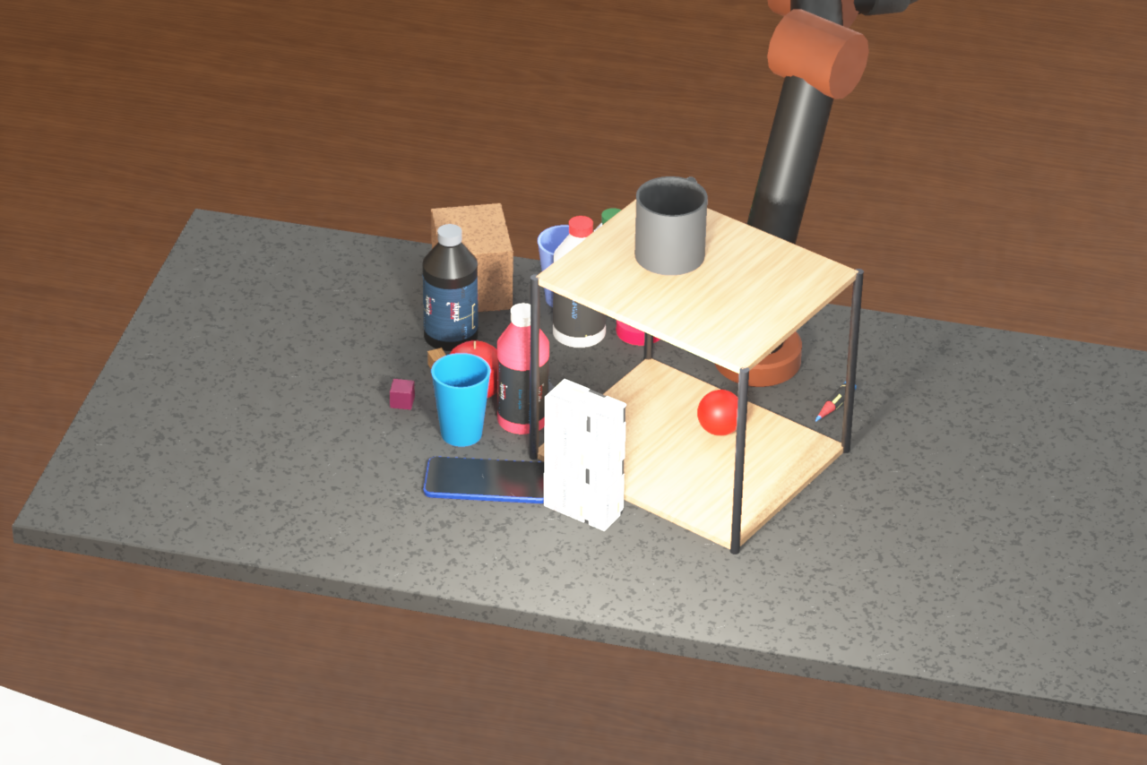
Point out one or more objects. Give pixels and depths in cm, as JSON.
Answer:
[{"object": "marker", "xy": [833, 401], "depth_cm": 443.3}, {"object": "bottle", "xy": [519, 373], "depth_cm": 434.2}]

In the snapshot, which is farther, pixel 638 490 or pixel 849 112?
pixel 849 112

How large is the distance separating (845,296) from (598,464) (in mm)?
1932

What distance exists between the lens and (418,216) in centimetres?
623.7

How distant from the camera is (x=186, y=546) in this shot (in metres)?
4.219

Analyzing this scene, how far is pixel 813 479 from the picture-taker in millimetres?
4333

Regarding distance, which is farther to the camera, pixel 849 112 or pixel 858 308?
pixel 849 112

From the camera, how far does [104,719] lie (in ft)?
17.071

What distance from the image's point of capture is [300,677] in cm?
528.1

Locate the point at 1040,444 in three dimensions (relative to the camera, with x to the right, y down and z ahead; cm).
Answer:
(57.5, 7.7, 439.4)

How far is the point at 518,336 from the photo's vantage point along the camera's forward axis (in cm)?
432.6

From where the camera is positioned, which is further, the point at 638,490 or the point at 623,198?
the point at 623,198

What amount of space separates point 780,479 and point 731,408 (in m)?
0.109

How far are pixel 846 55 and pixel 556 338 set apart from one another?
55.0cm

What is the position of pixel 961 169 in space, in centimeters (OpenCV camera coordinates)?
(69.2, -38.0, 637.4)

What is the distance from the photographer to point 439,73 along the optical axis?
6608 millimetres

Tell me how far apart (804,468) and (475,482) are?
40.0 cm

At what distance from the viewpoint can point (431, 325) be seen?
451.9 cm
